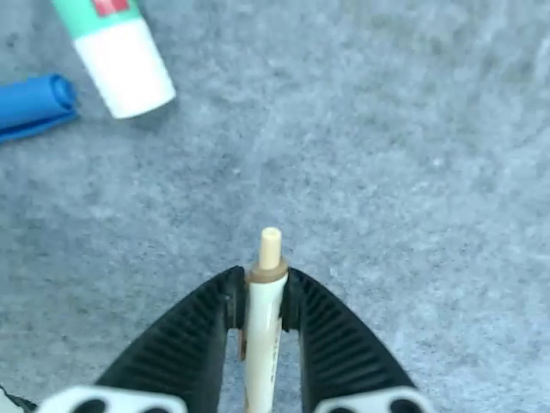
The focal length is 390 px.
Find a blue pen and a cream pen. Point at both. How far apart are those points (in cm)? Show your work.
Blue pen: at (31, 102), depth ≈ 12.1 cm
Cream pen: at (268, 258), depth ≈ 11.9 cm
Difference in the image plane ≈ 8.9 cm
Depth difference = 12.1 - 11.9 = 0.2 cm
Total distance = sqrt(difference in the image plane^2 + depth difference^2) = sqrt(8.9^2 + 0.2^2) = 8.9 cm
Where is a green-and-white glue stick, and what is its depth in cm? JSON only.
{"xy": [117, 47], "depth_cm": 10.6}
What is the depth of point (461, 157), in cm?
13.7
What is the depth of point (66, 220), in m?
0.155
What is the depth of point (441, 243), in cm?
15.6
